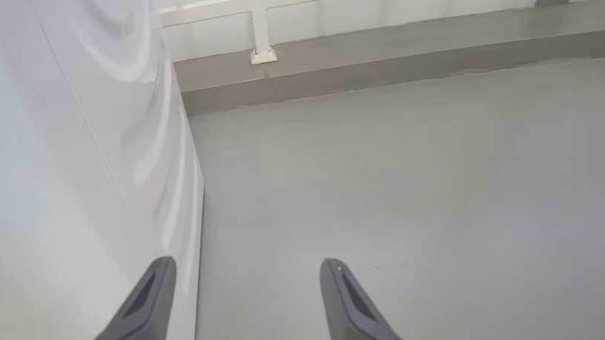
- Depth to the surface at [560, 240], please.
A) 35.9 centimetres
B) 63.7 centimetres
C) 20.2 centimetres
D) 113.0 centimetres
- B)
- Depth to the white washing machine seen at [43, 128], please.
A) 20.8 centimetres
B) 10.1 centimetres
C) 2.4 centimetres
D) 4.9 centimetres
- A)
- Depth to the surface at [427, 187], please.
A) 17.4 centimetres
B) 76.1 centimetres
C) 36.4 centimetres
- B)
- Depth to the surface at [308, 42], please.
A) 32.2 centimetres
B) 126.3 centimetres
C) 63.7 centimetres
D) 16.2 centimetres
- B)
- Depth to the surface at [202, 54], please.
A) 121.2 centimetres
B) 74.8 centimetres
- A)
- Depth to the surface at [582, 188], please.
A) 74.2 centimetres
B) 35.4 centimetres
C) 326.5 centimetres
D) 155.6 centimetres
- A)
